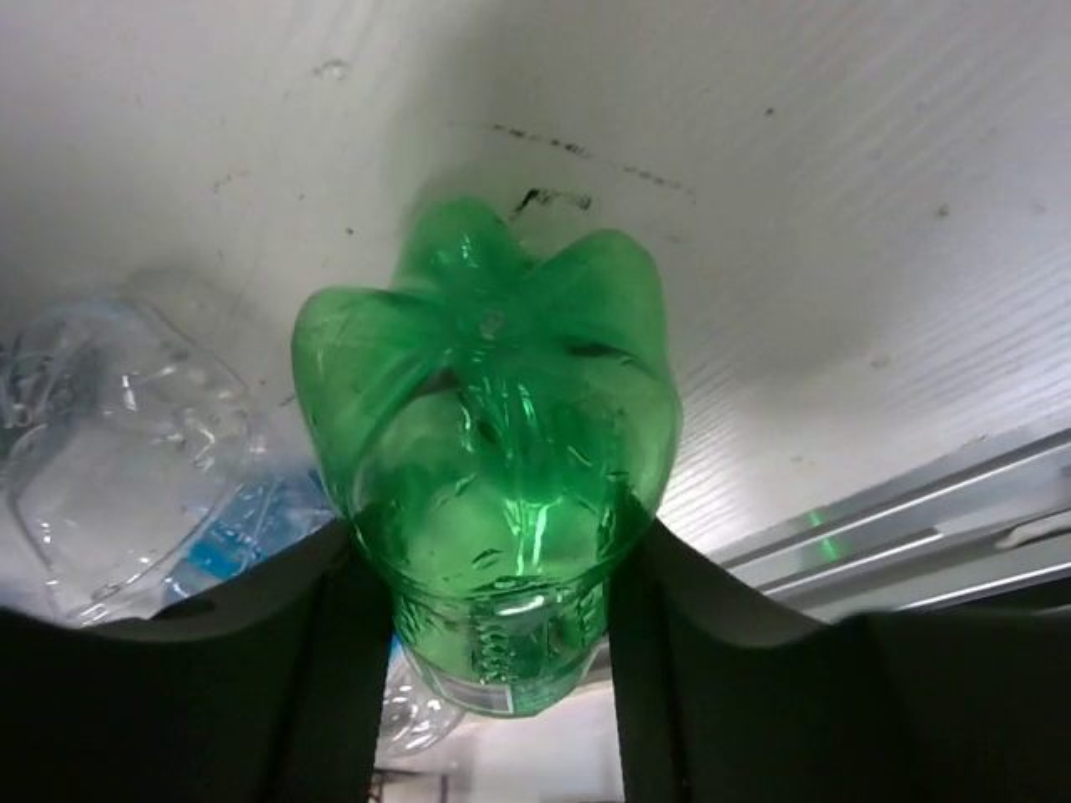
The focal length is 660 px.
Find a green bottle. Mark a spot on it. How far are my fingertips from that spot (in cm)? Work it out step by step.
Where the fingertips would meet: at (508, 484), depth ≈ 14.9 cm
Green bottle: at (489, 400), depth ≈ 10.0 cm
Ahead = object depth - fingertip depth = 10.0 - 14.9 = -4.9 cm
Right of the fingertips ≈ -0.1 cm
Down from the fingertips ≈ -1.8 cm
Distance = √(ahead² + right² + down²) = √((-4.9)² + (-0.1)² + (-1.8)²) = 5.2 cm
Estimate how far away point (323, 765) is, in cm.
8.3
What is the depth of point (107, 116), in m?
0.104
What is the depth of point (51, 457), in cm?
19.4
